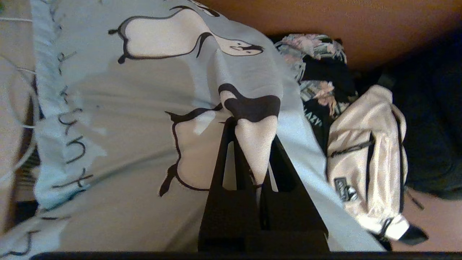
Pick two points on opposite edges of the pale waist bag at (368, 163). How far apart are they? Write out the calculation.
Actual size ~ 30.0 cm
Edges: (356, 100), (383, 238)
Apparent size = sqrt((383 - 356)**2 + (238 - 100)**2) = 141 px
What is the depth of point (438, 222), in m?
0.548
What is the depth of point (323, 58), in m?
0.448
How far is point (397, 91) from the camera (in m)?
0.472
